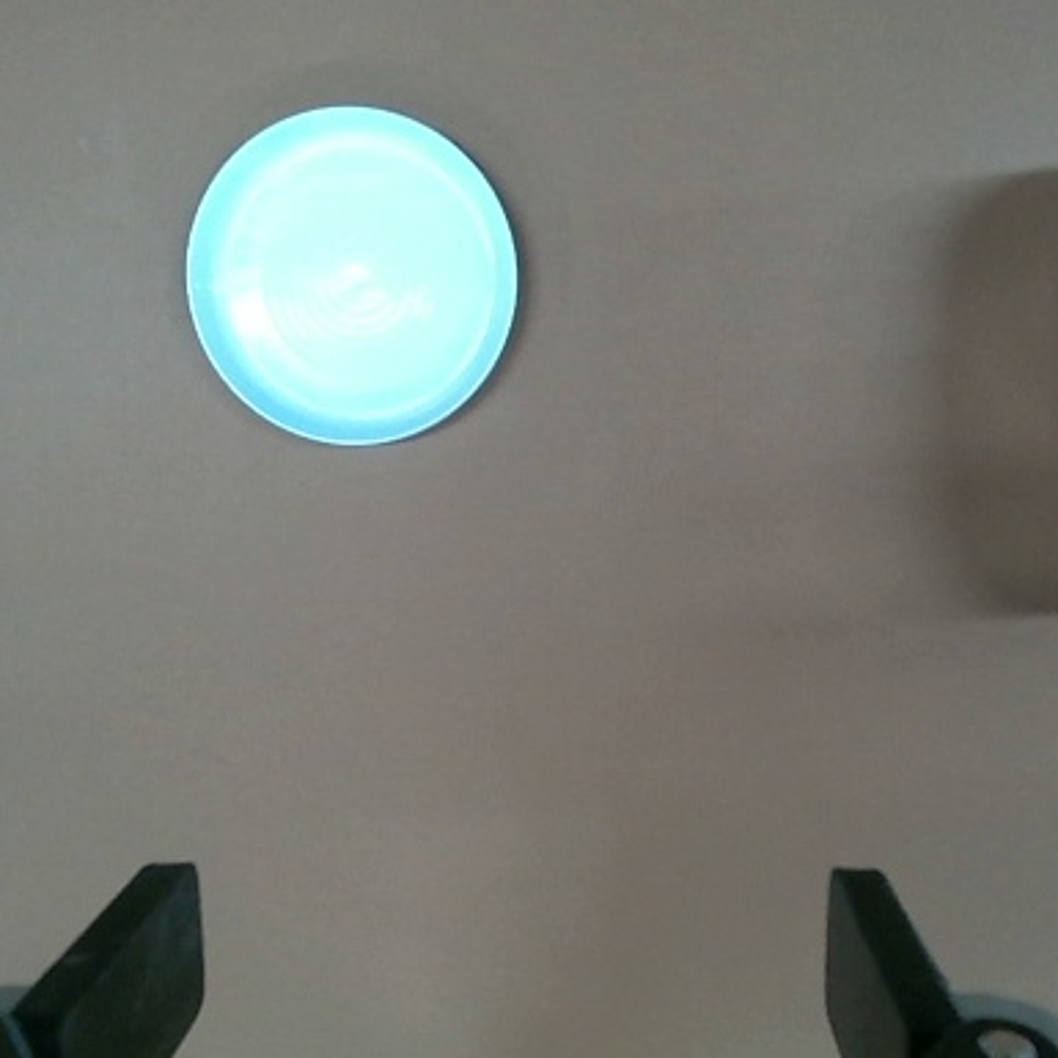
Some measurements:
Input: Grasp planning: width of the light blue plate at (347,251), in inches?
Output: 7.3in
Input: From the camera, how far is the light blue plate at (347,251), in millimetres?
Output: 604mm
